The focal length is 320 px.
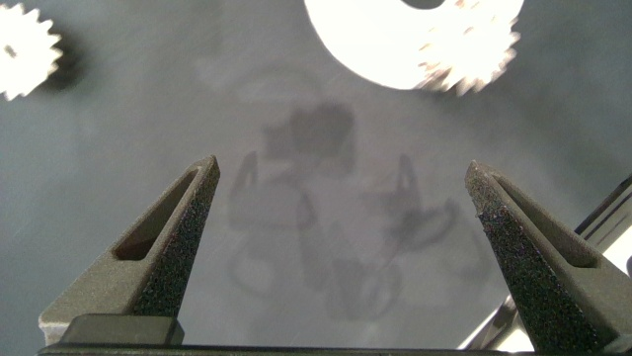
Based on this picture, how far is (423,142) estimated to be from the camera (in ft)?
0.73

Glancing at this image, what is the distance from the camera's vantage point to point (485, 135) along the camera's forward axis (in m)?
0.23

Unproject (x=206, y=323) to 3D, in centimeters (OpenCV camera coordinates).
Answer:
(-8.0, 10.7, 23.3)

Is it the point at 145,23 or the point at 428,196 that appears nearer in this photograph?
the point at 145,23

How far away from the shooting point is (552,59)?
221mm

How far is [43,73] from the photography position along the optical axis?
0.600 ft

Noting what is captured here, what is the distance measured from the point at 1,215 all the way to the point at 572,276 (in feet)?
0.99

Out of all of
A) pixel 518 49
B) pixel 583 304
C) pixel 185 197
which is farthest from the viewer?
pixel 518 49

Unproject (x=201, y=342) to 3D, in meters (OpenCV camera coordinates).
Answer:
(-0.084, 0.122, 0.235)

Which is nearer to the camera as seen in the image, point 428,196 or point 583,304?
point 583,304

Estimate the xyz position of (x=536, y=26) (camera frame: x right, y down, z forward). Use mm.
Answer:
(150, -103, 216)

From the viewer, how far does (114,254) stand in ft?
0.25

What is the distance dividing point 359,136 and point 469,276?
138mm

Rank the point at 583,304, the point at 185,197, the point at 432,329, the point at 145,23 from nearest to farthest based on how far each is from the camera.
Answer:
1. the point at 583,304
2. the point at 185,197
3. the point at 145,23
4. the point at 432,329

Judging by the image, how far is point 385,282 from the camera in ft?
0.79

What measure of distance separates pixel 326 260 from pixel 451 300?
0.343 ft

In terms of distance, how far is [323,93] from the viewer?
21.2 centimetres

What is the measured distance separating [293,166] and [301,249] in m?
0.06

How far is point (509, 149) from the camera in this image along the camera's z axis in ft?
0.75

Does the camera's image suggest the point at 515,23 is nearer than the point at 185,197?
No

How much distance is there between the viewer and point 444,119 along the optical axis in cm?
22.1

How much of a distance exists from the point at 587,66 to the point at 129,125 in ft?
1.03

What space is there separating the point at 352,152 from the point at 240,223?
0.09 meters
